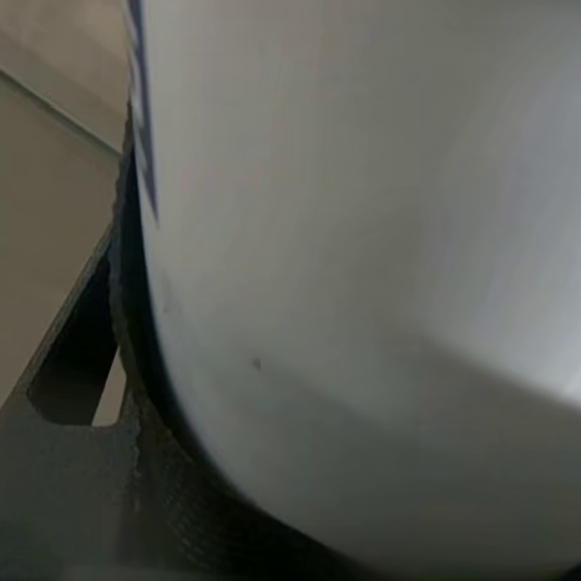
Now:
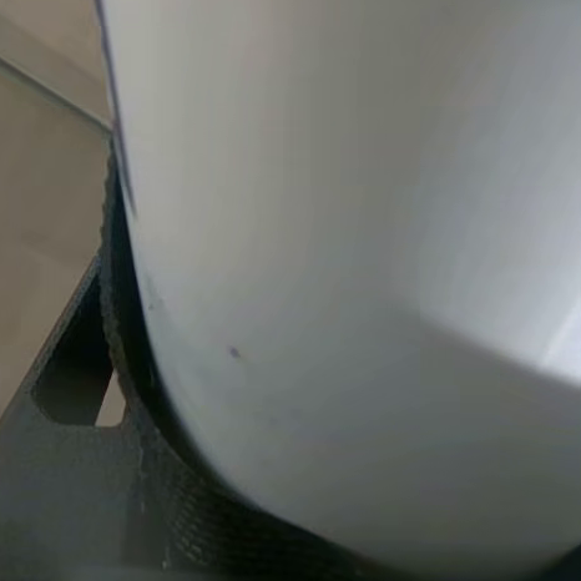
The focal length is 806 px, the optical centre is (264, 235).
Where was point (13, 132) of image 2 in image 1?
[33, 165]
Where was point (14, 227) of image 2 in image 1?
[28, 261]
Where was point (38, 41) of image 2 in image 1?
[63, 76]
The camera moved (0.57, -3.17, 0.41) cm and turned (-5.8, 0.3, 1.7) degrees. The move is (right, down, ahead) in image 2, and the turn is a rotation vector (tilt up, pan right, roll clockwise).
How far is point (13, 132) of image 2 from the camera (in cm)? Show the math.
Match in image 1: (33, 165)
Lens distortion: small
Without the rotation = (33, 165) rotated by (5.8, -0.3, -1.7) degrees = (22, 89)
Parallax in y = 89 − 132 = -43 px
Pixels from centre = 89 − 235 = -146 px
Depth = (focal length × move down − pixels from centre × move ahead) / parallax = (806 × (-3.17) − (-146) × 0.41) / (-43) = (-2555.02 − (-59.86)) / (-43) = -2495.16 / (-43) = 58.0 cm
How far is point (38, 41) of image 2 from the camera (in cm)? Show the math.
Match in image 1: (63, 76)
Lens distortion: small
Without the rotation = (63, 76) rotated by (5.8, -0.3, -1.7) degrees = (47, -5)
Parallax in y = -5 − 41 = -46 px
Pixels from centre = -5 − 235 = -240 px
Depth = (focal length × move down − pixels from centre × move ahead) / parallax = (806 × (-3.17) − (-240) × 0.41) / (-46) = (-2555.02 − (-98.4)) / (-46) = -2456.62 / (-46) = 53.4 cm
